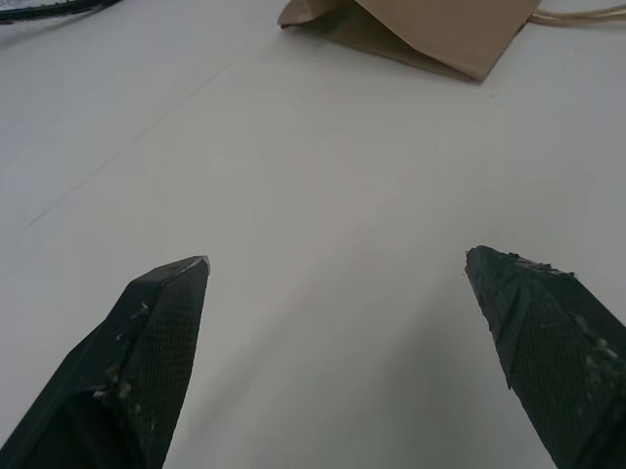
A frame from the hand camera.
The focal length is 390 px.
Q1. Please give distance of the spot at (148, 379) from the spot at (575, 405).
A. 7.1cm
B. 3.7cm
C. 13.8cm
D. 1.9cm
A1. A

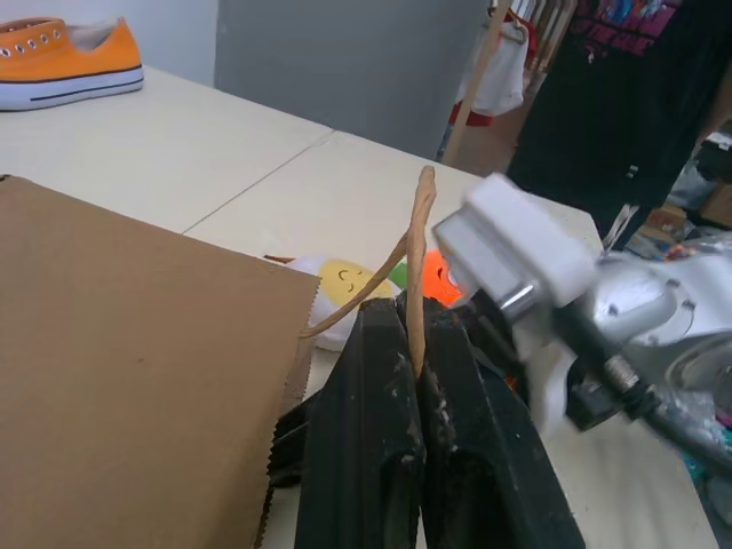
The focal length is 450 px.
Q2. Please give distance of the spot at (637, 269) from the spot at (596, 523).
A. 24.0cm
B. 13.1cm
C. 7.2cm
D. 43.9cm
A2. B

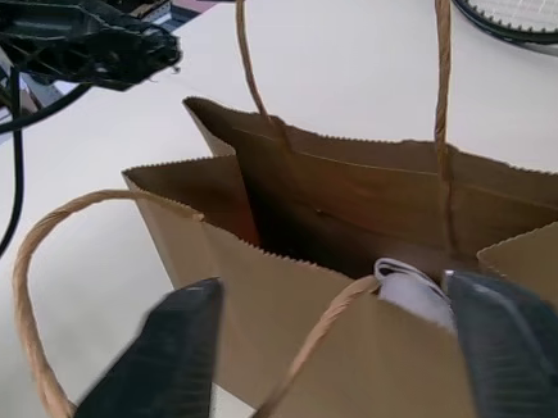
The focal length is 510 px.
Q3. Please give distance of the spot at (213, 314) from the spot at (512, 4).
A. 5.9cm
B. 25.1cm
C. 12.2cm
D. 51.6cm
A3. D

